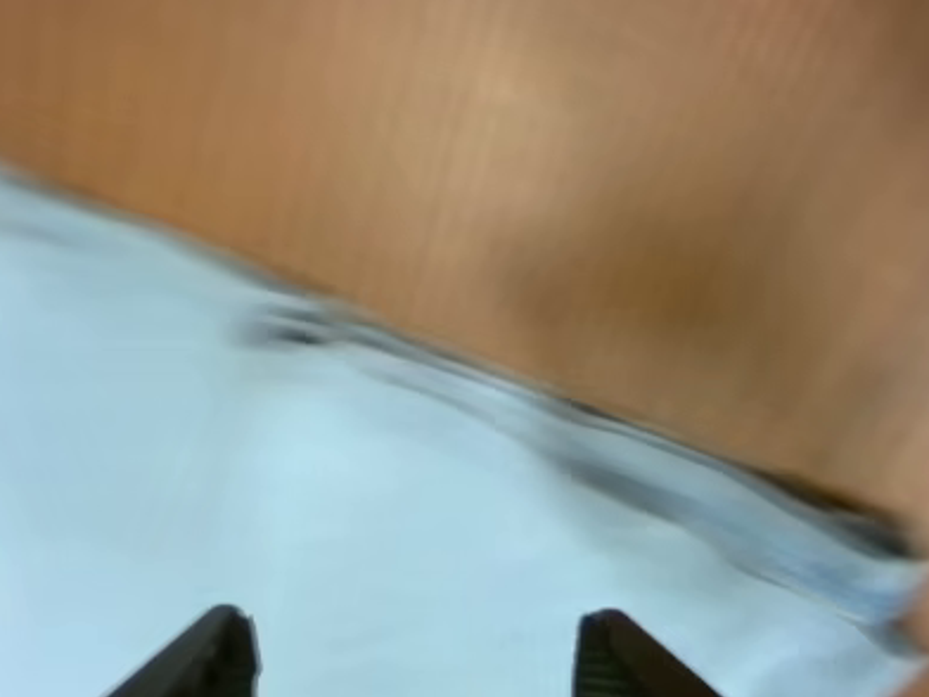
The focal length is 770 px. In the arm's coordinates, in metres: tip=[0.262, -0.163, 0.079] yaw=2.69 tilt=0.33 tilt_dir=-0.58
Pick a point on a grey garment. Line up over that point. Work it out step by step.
Grey garment: at (74, 437)
Going straight down, the gripper lands at: (542, 380)
Error right in the image ≈ -0.140 m
Error up in the image ≈ -0.040 m
Image right, in the arm's axes = (cos(yaw), sin(yaw)) = (cos(2.69), sin(2.69)) = (-0.900, 0.436)
Image up, in the arm's axes = (-sin(yaw), cos(yaw)) = (-0.436, -0.900)
Move = error right × image right + error up × image up = -0.140 × (-0.900, 0.436) + (-0.040) × (-0.436, -0.900) = (0.143, -0.025) m
Goal = tip + move = (0.262, -0.163) + (0.143, -0.025) = (0.405, -0.188) m
Length of the move = √(0.143² + (-0.025)²) = 0.145 m
Lined up already (within 0.02 m)? 0.145 ≥ 0.02, so no
